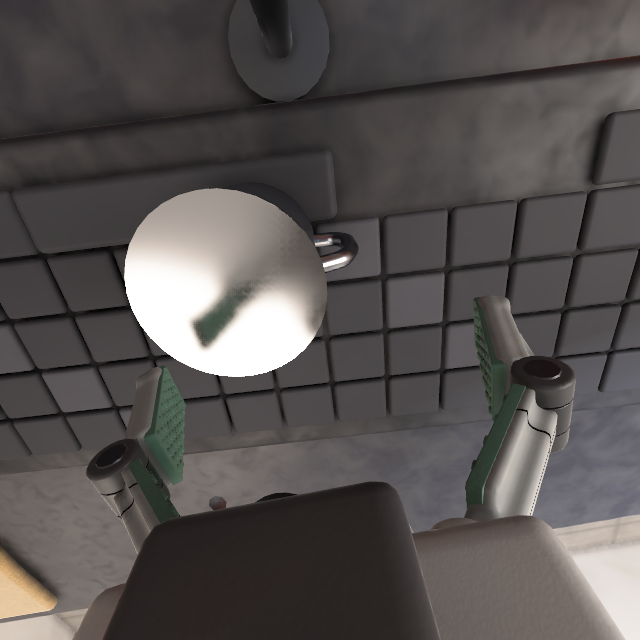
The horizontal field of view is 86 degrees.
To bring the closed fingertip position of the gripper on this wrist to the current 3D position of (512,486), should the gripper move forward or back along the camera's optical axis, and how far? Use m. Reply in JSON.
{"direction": "back", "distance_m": 0.081}

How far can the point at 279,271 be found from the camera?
0.164m

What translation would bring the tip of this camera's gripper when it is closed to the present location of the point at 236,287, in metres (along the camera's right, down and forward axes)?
(-0.041, -0.032, 0.010)

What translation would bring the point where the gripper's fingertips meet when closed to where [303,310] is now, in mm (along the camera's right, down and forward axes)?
(-9, -21, 16)

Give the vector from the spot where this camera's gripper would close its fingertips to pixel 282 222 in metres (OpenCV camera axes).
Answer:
(-0.017, -0.060, -0.003)

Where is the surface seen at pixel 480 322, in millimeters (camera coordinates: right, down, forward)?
(61, 1, 131)

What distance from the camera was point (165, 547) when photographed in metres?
0.038

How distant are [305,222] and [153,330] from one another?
11.0 centimetres

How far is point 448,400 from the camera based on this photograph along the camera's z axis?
13.48 inches

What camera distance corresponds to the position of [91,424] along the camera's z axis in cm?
34.0

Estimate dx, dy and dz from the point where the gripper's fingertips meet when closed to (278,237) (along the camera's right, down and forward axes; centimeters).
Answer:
(-1.9, -5.4, 0.0)

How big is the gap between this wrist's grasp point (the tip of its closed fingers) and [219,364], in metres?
0.063

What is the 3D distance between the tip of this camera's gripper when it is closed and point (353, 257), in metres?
0.066

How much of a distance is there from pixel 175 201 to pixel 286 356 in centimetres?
9.2

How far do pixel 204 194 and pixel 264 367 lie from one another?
9.2 cm

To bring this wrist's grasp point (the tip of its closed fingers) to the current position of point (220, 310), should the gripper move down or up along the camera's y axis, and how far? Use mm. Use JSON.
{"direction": "up", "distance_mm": 21}

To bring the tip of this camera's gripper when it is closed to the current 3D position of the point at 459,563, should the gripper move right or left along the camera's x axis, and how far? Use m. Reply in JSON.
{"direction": "right", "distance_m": 0.020}

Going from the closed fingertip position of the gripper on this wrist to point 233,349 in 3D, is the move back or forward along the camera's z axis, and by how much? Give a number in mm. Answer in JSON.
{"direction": "forward", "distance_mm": 25}

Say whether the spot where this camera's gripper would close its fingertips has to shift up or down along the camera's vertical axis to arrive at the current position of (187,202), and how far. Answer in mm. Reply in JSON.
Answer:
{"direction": "up", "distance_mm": 67}

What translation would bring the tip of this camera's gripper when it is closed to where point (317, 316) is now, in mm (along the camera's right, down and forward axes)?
(-2, -18, 18)
